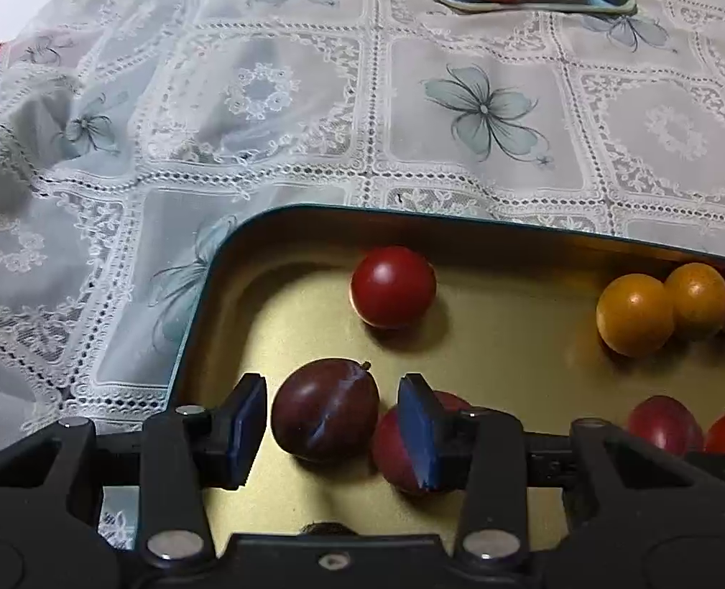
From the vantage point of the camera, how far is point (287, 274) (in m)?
0.241

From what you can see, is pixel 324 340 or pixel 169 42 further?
pixel 169 42

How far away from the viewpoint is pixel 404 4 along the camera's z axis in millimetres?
347

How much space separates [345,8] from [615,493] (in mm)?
346

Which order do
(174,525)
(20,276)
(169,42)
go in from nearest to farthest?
(174,525)
(20,276)
(169,42)

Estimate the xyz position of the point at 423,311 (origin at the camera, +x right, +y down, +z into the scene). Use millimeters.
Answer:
(25, 7, 222)

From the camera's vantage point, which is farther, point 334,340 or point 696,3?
point 696,3

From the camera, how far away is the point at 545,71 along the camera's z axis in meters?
0.322

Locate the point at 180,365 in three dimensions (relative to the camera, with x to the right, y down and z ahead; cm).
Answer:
(-6.5, 2.6, 18.2)

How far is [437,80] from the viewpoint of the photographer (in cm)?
29.5

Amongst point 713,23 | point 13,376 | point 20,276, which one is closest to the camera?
point 13,376

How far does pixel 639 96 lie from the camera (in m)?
0.309

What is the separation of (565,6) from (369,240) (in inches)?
10.98

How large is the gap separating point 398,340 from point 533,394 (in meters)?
0.065

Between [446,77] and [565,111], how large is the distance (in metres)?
0.079

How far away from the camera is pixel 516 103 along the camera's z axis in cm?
30.8

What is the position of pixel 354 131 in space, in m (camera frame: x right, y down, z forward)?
(-0.004, -0.085, 0.269)

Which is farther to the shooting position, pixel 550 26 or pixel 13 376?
pixel 550 26

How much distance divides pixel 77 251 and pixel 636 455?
27.5 centimetres

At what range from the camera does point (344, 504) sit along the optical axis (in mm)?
197

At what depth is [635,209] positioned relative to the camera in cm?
26.6

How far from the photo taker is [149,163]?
26.9 centimetres

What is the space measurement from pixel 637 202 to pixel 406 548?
0.266 meters
